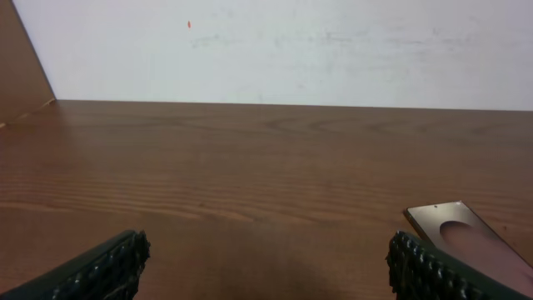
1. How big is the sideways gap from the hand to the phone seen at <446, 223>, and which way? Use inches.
The side offset from the fingertips to the phone seen at <446, 223> works out to 7.9 inches right.
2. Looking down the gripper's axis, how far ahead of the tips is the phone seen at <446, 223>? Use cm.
Looking down the gripper's axis, the fingertips are behind the phone seen at <446, 223> by 16.4 centimetres.
